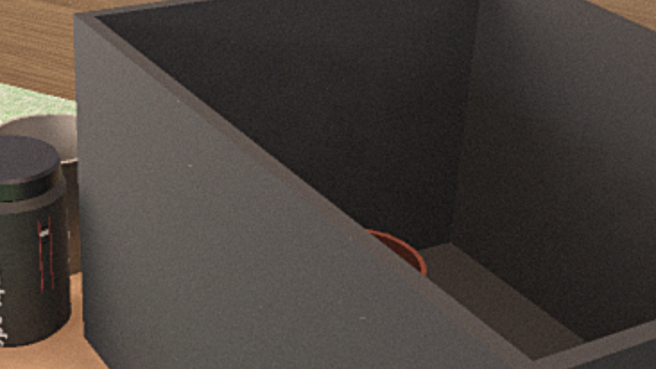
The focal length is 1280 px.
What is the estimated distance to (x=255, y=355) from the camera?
61.3 centimetres

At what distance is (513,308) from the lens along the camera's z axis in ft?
2.91

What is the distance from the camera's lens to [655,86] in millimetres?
759

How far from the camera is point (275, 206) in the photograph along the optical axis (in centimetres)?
56.6

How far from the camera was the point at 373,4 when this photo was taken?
833 mm

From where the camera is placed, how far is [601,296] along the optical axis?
2.736 feet

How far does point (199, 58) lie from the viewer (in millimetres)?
778
